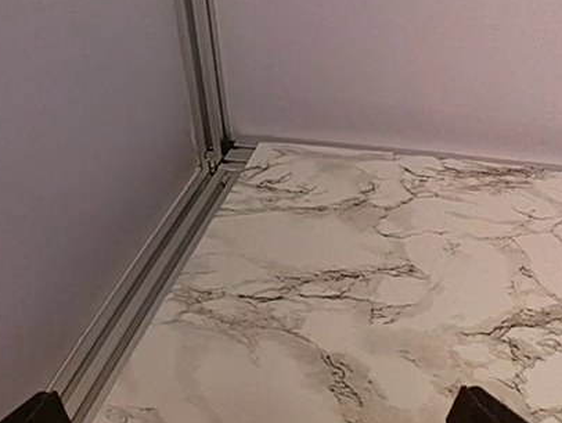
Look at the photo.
The distance from the camera to the surface at (370, 341) is 27.9 cm.
The z-distance from the camera to the surface at (126, 168) is 37.8 cm.
distance from the surface at (508, 183) to the surface at (512, 22) is roughly 15.0 cm
Out of the surface at (512, 22) and the surface at (213, 416), closest to the camera is the surface at (213, 416).
From the lens, the surface at (136, 279) is about 35.3 cm away.
